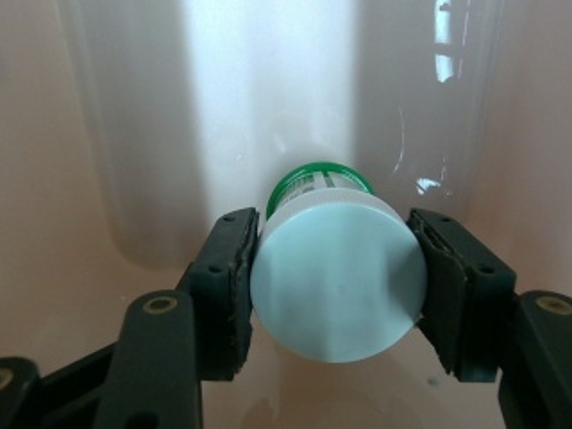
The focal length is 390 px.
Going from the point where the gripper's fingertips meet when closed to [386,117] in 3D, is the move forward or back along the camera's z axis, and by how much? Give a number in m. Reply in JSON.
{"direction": "forward", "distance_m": 0.030}

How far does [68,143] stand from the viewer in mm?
139

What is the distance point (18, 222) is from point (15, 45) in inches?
2.49

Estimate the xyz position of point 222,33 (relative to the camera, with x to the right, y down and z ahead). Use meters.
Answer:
(-0.021, -0.060, 0.128)

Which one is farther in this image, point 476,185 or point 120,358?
point 476,185

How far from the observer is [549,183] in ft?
0.521

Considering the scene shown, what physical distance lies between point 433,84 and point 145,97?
0.335 ft

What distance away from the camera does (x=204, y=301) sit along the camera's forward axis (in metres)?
0.071

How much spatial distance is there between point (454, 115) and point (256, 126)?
0.074 meters

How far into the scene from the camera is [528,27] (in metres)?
0.132

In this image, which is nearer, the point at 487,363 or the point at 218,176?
the point at 487,363

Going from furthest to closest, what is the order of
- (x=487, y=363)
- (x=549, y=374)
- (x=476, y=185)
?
1. (x=476, y=185)
2. (x=487, y=363)
3. (x=549, y=374)

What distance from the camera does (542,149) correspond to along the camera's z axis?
0.499 ft

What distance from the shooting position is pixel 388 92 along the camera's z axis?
0.139 meters

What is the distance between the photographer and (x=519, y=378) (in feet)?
0.201

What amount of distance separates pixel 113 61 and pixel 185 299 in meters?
0.097

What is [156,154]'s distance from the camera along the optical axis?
0.142 m

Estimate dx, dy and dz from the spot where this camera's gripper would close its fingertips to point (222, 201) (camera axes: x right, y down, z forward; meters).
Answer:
(-0.036, -0.012, 0.038)

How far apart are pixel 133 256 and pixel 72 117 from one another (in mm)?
56

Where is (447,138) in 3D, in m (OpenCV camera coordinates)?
(0.062, -0.029, 0.147)

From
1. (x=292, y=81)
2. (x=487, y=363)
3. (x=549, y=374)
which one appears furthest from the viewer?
(x=292, y=81)

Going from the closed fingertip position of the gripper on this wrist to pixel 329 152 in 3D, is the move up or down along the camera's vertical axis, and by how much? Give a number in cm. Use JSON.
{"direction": "up", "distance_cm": 3.0}

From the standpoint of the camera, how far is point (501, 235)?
0.167 metres

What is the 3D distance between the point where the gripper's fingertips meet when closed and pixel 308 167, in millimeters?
41

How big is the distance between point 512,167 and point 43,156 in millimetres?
178

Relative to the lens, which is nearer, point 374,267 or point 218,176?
point 374,267

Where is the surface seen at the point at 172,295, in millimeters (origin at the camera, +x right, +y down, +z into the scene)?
(-20, 15, 71)
